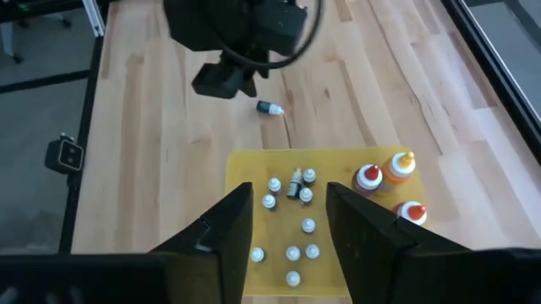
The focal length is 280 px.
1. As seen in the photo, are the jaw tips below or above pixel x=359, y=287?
In the photo, the jaw tips are above pixel x=359, y=287.
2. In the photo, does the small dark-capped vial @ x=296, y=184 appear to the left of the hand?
No
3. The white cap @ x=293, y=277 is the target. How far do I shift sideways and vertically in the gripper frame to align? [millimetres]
Move the gripper 20 millimetres right and 211 millimetres down.
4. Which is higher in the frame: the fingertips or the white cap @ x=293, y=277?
In the frame, the fingertips appear higher than the white cap @ x=293, y=277.
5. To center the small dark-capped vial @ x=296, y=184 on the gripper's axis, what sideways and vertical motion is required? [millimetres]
It's 29 millimetres right and 136 millimetres down.
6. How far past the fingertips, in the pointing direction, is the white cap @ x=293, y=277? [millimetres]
I'd say 167 millimetres.
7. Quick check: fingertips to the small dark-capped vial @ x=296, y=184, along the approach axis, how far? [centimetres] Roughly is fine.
27 centimetres or so.
